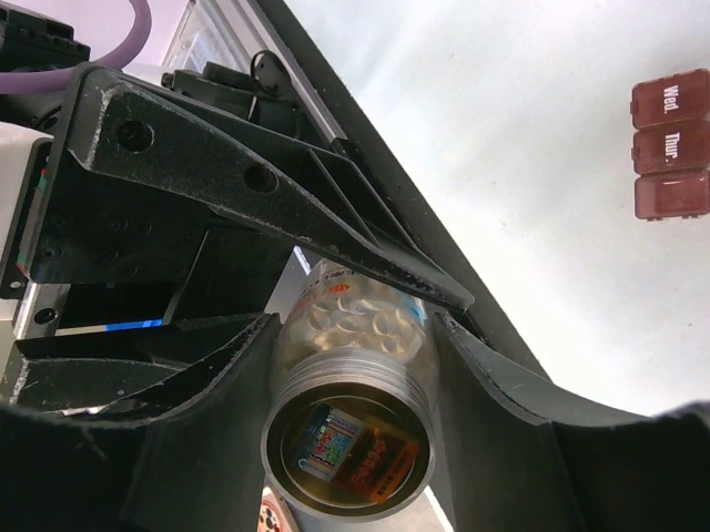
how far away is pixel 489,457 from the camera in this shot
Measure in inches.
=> About 3 in
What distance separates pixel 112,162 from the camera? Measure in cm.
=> About 10 cm
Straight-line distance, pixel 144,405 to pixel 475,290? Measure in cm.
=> About 33 cm
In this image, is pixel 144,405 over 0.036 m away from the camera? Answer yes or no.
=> Yes
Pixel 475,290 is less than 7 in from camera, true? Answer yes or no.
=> No
